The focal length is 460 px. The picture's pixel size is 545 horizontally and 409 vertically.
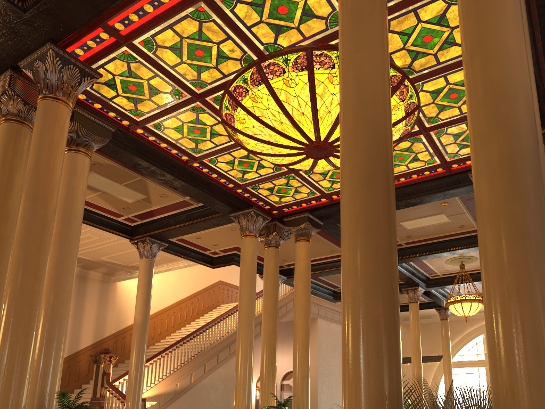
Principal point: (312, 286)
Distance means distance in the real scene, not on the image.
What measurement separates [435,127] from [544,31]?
2308 millimetres

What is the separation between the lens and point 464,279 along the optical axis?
1585cm

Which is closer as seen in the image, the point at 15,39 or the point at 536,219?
the point at 536,219

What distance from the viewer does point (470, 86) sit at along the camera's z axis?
104 inches

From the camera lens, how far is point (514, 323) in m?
2.20

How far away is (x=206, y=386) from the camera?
14.4 m

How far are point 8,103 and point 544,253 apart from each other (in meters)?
6.34

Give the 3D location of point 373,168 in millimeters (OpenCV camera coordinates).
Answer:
(388, -726, 2838)

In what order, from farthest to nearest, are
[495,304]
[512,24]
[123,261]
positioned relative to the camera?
[123,261], [512,24], [495,304]

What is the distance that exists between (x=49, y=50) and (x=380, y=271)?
493cm

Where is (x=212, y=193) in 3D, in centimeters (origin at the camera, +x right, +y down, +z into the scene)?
(-192, -184, 912)

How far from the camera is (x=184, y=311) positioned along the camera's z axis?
19109mm

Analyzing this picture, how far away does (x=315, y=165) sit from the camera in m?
7.49

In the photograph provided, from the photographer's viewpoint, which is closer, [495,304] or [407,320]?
[495,304]

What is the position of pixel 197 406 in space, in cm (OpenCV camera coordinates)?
(-333, 360, 1399)

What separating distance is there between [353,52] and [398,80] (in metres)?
3.34

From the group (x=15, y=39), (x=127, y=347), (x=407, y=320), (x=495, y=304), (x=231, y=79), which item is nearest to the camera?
(x=495, y=304)

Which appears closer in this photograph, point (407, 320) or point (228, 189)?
point (228, 189)

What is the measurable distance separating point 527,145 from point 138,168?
23.1ft

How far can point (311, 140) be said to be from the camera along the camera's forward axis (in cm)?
667

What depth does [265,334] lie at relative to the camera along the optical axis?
32.6 ft

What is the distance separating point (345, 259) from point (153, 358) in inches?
436

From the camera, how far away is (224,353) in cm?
1530
